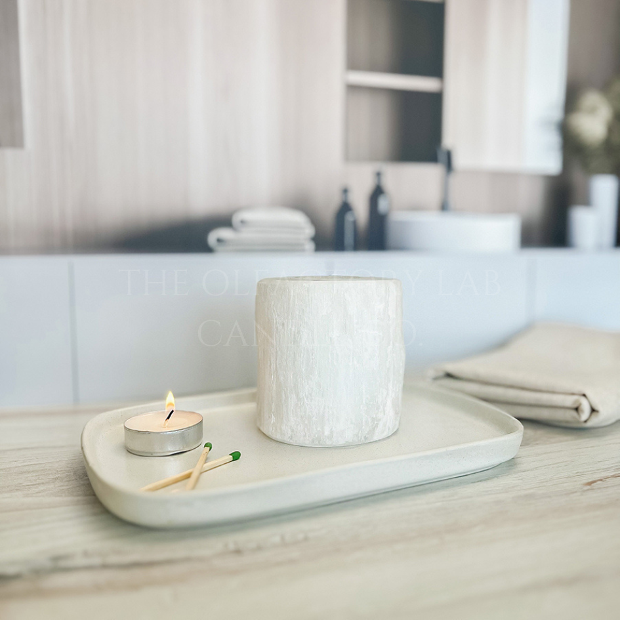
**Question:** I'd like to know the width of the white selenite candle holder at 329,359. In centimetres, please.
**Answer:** approximately 7.1 centimetres

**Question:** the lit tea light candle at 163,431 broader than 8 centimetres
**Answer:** nope

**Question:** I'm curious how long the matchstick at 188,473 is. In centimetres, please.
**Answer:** approximately 4.6 centimetres

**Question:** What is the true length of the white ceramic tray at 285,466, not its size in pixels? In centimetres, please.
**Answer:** approximately 20.2 centimetres

